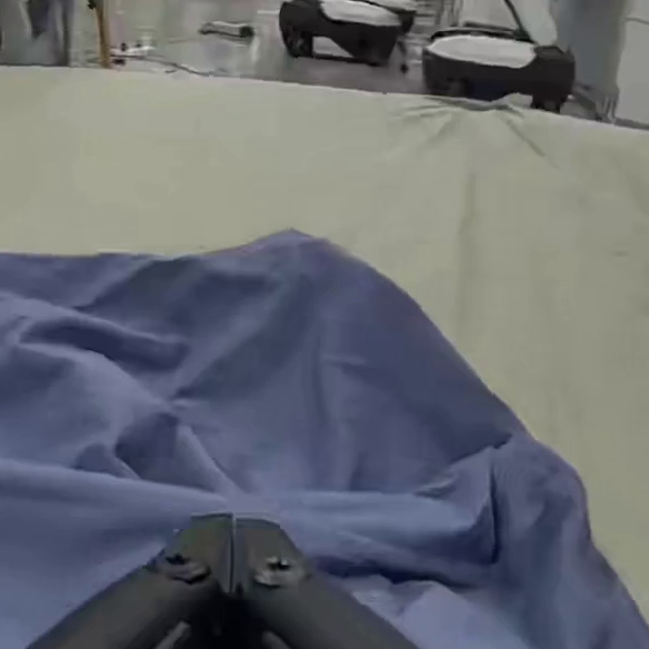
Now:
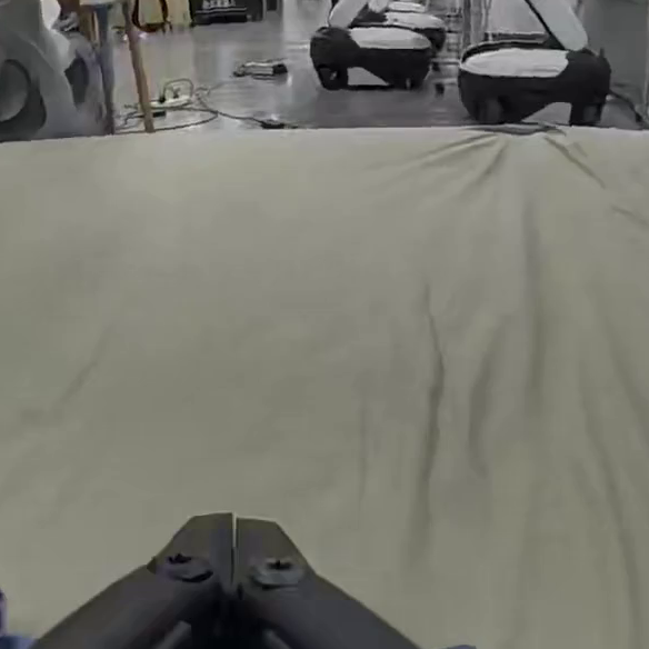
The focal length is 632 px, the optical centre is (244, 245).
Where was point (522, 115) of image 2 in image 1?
[482, 97]
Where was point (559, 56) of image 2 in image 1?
[526, 48]
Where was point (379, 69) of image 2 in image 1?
[345, 41]
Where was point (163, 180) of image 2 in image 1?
[115, 115]
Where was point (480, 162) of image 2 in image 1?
[432, 127]
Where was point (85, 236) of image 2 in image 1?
[23, 158]
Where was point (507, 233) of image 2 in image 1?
[451, 198]
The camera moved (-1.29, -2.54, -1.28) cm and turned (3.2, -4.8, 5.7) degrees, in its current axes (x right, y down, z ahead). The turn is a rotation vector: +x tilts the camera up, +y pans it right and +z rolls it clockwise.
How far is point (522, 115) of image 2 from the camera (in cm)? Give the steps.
Match in image 1: (482, 97)
Lens distortion: too large to triangulate
Depth by eye ≈ 260.8 cm
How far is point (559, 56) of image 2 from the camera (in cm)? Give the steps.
Match in image 1: (526, 48)
Lens distortion: too large to triangulate
Depth by eye ≈ 253.3 cm
